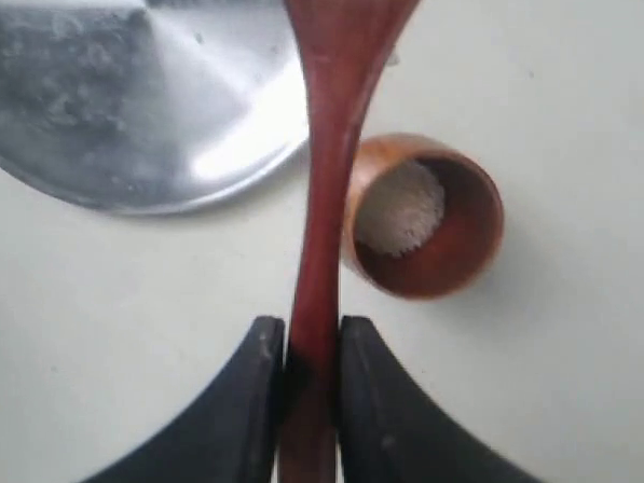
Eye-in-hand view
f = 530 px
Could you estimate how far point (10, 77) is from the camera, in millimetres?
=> 251
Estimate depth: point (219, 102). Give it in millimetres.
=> 268
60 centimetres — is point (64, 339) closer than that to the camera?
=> Yes.
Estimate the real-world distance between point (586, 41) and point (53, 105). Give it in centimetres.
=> 28.0
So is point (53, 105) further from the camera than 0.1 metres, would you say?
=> Yes.
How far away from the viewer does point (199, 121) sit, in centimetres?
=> 26.9
